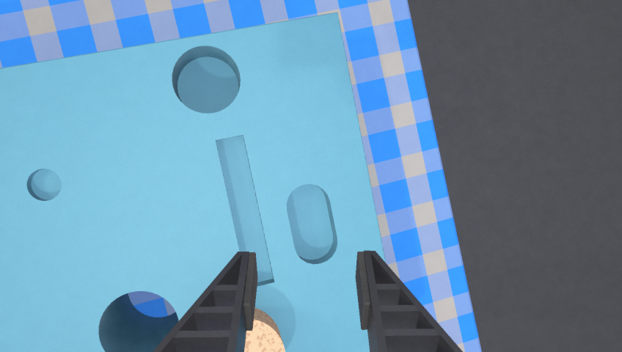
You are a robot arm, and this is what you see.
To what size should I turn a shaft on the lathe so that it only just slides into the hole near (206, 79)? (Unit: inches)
roughly 1.3 inches
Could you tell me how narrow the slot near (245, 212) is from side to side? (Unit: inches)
roughly 0.6 inches
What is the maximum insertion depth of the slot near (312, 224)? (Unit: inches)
roughly 0.4 inches
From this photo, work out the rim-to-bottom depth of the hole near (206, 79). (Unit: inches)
roughly 1.2 inches
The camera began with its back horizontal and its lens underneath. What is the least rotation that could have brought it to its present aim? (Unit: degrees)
roughly 10 deg
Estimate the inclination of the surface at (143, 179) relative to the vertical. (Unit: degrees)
roughly 90 deg
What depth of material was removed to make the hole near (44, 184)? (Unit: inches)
roughly 0.2 inches
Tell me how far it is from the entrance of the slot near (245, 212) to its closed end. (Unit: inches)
roughly 0.3 inches
